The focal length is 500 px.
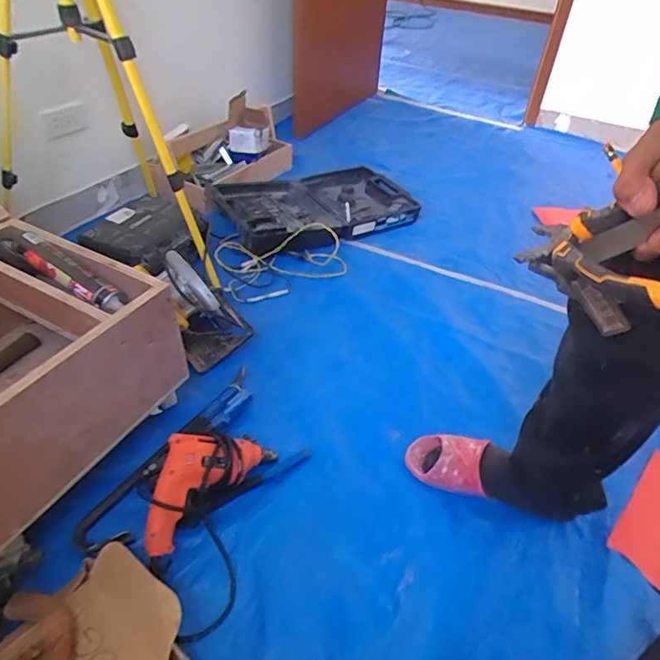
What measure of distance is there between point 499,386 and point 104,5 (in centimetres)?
104.1

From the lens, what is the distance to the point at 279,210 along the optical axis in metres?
1.480

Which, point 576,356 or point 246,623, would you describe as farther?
point 246,623

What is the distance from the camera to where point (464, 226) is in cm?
154.2

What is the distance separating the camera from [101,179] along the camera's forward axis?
1473 millimetres

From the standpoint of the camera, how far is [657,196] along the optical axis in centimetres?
38.6

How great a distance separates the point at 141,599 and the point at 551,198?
1.760 m

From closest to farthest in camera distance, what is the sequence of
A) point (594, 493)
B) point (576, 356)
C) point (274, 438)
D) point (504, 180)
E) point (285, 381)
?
point (576, 356) < point (594, 493) < point (274, 438) < point (285, 381) < point (504, 180)

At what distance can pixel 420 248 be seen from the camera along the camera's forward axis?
1.439 meters

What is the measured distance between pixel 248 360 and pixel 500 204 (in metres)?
1.094

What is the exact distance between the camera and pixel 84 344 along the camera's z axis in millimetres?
681

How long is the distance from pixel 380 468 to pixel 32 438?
22.09 inches

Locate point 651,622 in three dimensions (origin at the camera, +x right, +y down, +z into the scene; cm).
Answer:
(46.5, 42.3, 71.9)

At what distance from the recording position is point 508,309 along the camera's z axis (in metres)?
1.256

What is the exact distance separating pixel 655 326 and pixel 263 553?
637mm

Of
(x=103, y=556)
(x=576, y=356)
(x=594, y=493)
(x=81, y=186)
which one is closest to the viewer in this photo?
(x=576, y=356)

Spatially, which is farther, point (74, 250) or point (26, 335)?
point (26, 335)

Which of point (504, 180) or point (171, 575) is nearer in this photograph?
point (171, 575)

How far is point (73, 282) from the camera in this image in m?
0.812

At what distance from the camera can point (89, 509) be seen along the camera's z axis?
0.823 meters

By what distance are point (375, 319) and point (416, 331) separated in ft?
0.346

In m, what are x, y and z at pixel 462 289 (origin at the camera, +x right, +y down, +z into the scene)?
(0.344, -0.107, 1.282)

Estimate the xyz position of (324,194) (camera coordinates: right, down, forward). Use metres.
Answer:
(-0.016, -0.439, 1.593)
